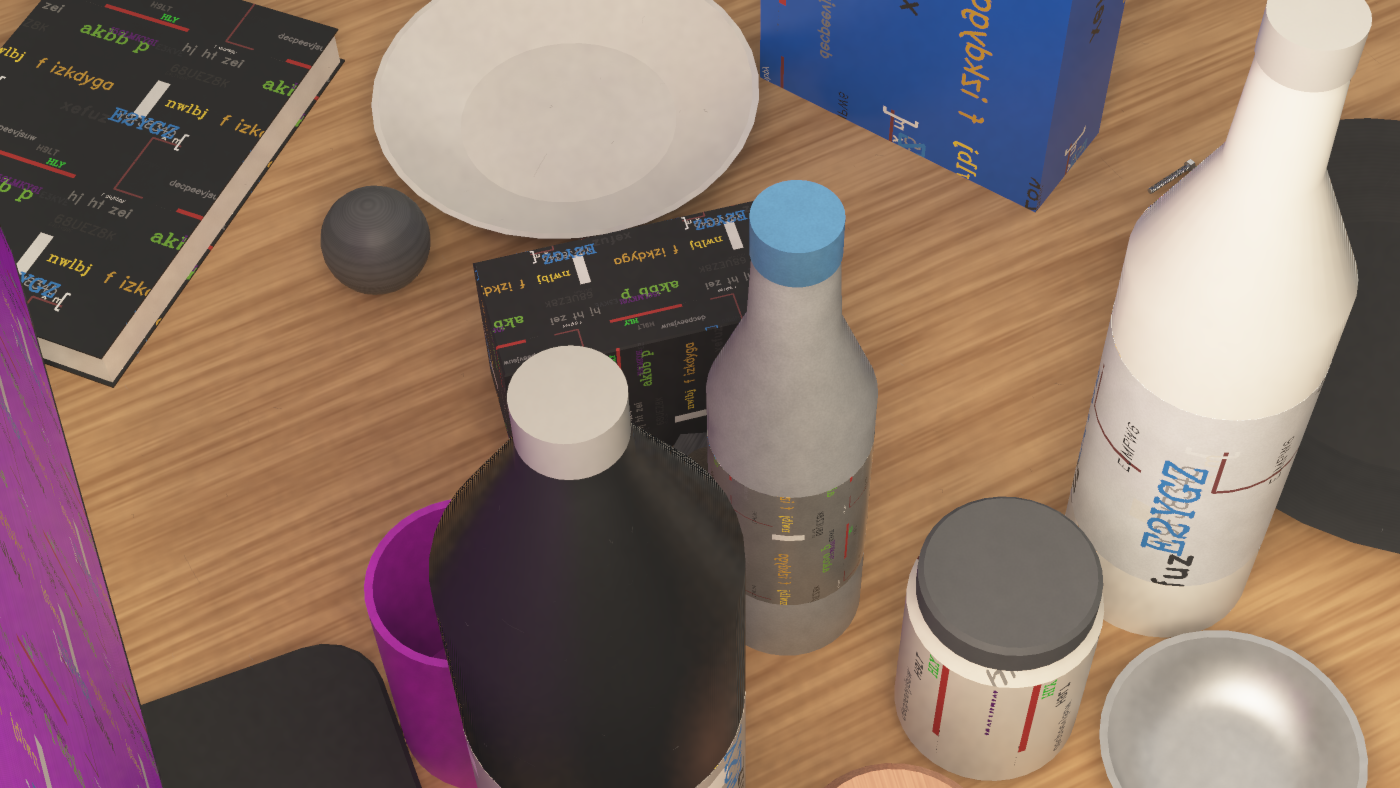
additional distance the bolt at (x=1172, y=176) beyond the bottle at (x=795, y=426) ... 26 centimeters.
further back: the plate at (x=564, y=110) or the surface at (x=706, y=480) ... The plate at (x=564, y=110).
depth at the surface at (x=1166, y=127) ... 98 centimeters.
farthest of the surface at (x=638, y=206) and the surface at (x=364, y=703) ... The surface at (x=638, y=206).
the bolt at (x=1172, y=176) → the plate at (x=564, y=110) length ... 28 centimeters.
closer to viewer the surface at (x=961, y=385) vs the surface at (x=146, y=767) ... The surface at (x=146, y=767).
the surface at (x=1391, y=403) depth estimate ... 89 centimeters.
